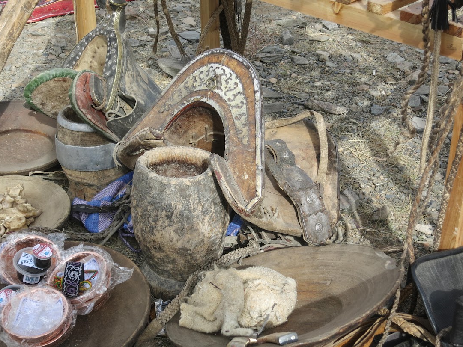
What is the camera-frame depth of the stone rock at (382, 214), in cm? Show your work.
Edges: (369, 216), (392, 216)
Physical span across the view ≈ 14.8 cm
Span in the image = 392 − 369 = 23 px
Focal length ≈ 450 px
Distance from the camera = focal length × physical span ÷ span in the image = 450 × 14.8 ÷ 23 = 289.6 cm
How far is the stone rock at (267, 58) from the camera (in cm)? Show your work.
Edges: (255, 56), (283, 56)
Physical span across the view ≈ 29.9 cm
Span in the image = 283 − 255 = 28 px
Distance from the camera = focal length × physical span ÷ span in the image = 450 × 29.9 ÷ 28 = 480.5 cm
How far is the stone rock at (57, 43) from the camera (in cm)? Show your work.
Edges: (49, 41), (67, 44)
Physical span across the view ≈ 20.9 cm
Span in the image = √((67 − 49)² + (44 − 41)²) = 18 px
Distance from the camera = focal length × physical span ÷ span in the image = 450 × 20.9 ÷ 18 = 522.5 cm
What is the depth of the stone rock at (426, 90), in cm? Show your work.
Edges: (417, 90), (448, 90)
Physical span across the view ≈ 29.4 cm
Span in the image = 448 − 417 = 31 px
Distance from the camera = focal length × physical span ÷ span in the image = 450 × 29.4 ÷ 31 = 426.8 cm
